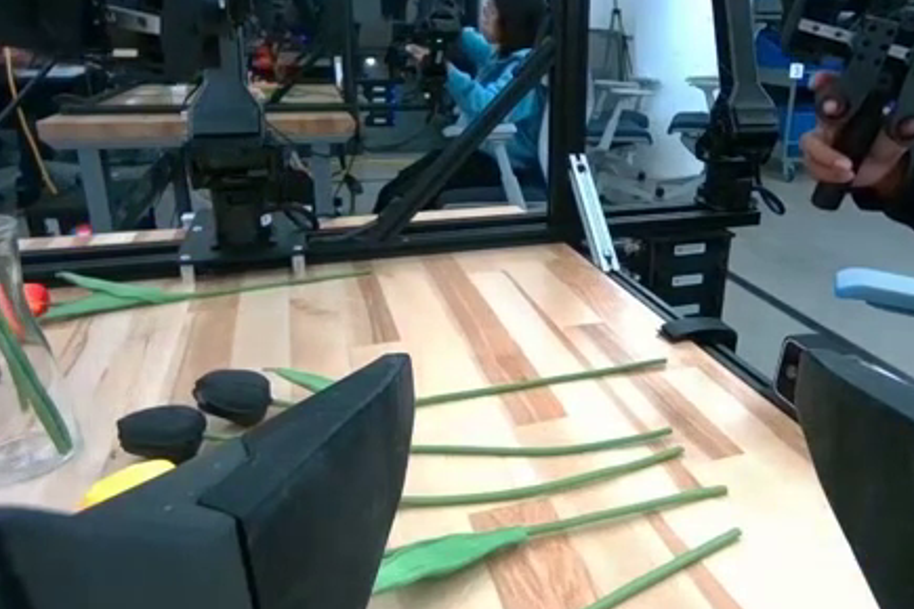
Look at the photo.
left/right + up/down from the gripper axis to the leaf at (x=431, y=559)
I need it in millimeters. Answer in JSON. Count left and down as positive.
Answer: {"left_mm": 72, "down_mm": 200}
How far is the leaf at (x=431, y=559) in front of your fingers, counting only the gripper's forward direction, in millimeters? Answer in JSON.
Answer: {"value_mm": 175}
